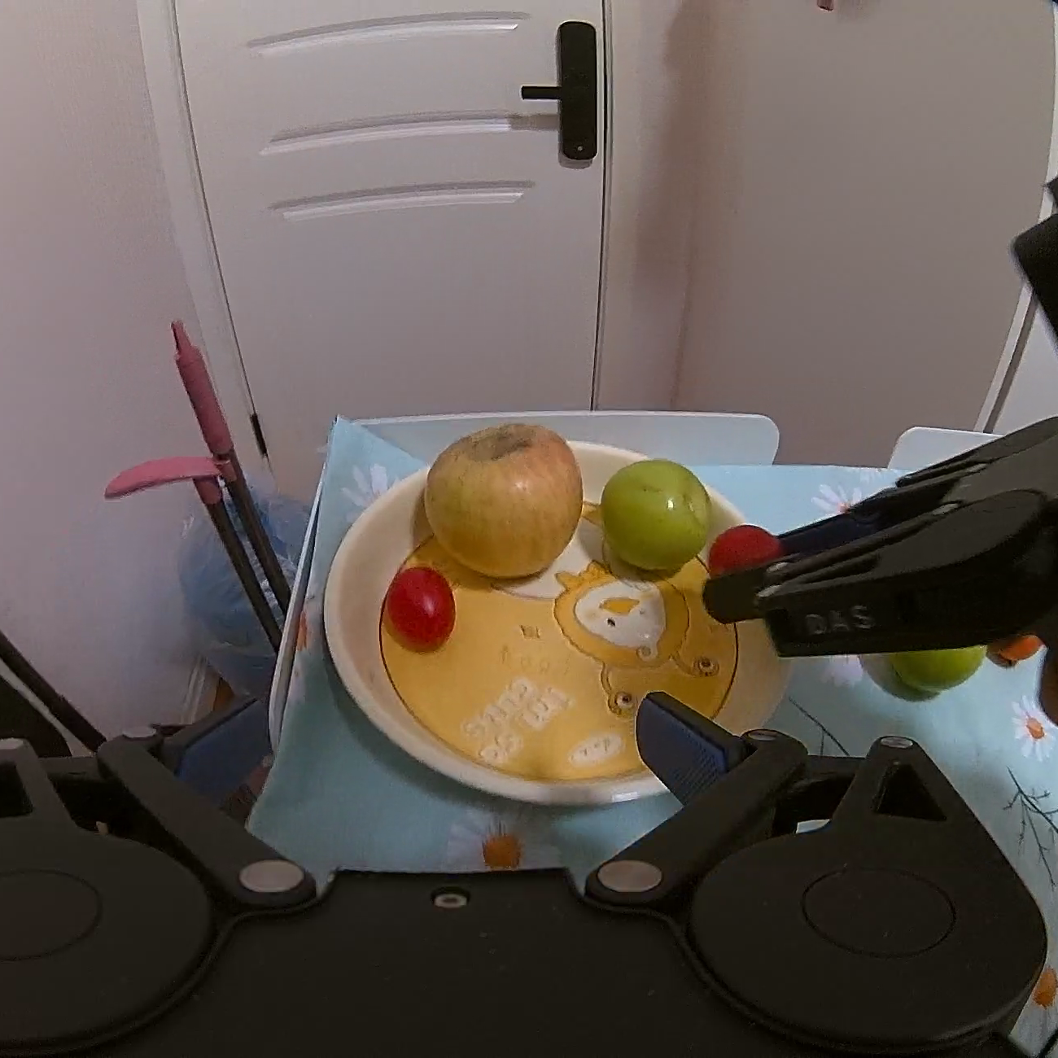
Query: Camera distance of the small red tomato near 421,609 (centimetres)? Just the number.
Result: 25.0
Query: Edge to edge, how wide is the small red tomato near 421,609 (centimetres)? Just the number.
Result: 3.0
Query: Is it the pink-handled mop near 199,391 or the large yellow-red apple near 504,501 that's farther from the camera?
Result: pink-handled mop
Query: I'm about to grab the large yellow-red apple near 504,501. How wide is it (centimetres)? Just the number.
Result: 7.0
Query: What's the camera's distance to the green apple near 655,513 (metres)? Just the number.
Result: 0.258
